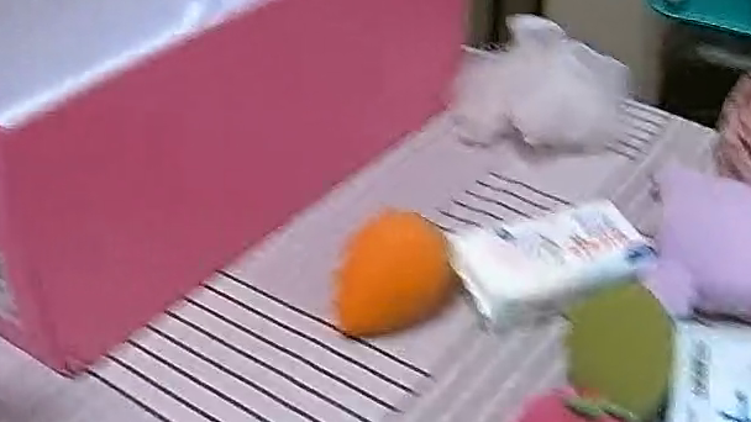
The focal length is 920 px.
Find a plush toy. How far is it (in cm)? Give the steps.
Position in the image: (395, 278)
Opposite edges: (335, 285), (449, 256)
Apparent span = √((449 - 335)² + (285 - 256)²) = 118 px
True span ≈ 4.3 cm
Distance = focal length · true span / apparent span = 920 · 4.3 / 118 = 33.5 cm
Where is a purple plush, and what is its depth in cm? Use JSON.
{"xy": [731, 256], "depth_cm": 32.7}
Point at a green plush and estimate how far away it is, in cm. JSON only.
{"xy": [621, 328], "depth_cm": 29.7}
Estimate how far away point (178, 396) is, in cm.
32.8
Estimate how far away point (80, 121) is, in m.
0.287
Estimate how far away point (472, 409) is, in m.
0.316
